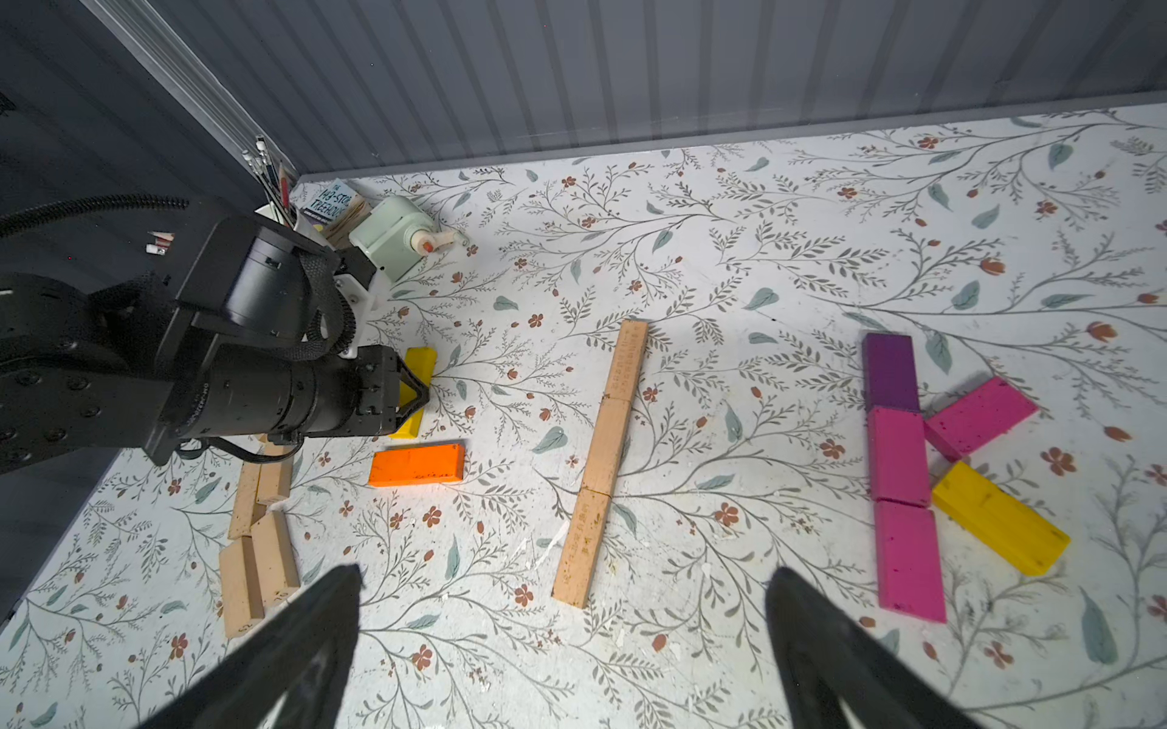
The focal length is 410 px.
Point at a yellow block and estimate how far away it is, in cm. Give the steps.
Position in the image: (998, 520)
Edge pixels: (982, 541), (1014, 498)
Span in pixels = sqrt((1014 - 982)**2 + (541 - 498)**2) = 54 px
Actual span ~ 3.2 cm
Distance from the camera = focal length * actual span / span in pixels = 410 * 3.2 / 54 = 24.3 cm
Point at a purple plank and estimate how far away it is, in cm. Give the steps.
Position in the image: (889, 362)
Edge pixels: (889, 333), (892, 407)
Span in pixels = sqrt((892 - 889)**2 + (407 - 333)**2) = 74 px
Actual span ~ 5.6 cm
Distance from the camera = focal length * actual span / span in pixels = 410 * 5.6 / 74 = 31.0 cm
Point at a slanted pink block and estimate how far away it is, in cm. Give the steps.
Position in the image: (978, 418)
Edge pixels: (934, 446), (1019, 392)
Span in pixels = sqrt((1019 - 934)**2 + (446 - 392)**2) = 101 px
Actual span ~ 6.6 cm
Distance from the camera = focal length * actual span / span in pixels = 410 * 6.6 / 101 = 26.8 cm
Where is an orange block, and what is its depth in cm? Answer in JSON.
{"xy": [431, 464], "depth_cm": 37.2}
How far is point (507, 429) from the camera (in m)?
0.385
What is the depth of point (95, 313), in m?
0.201
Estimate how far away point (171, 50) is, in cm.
57.3
